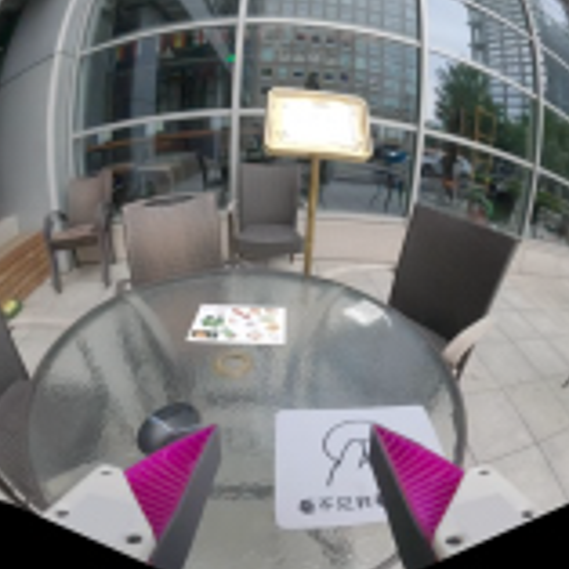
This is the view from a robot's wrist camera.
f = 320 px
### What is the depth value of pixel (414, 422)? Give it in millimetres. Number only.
470

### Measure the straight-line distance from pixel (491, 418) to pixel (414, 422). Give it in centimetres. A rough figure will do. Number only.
134

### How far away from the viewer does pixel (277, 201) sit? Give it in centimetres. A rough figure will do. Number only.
268

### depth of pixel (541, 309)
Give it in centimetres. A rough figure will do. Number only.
245

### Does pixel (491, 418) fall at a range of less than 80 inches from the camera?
Yes.

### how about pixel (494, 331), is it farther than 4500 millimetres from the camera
No.

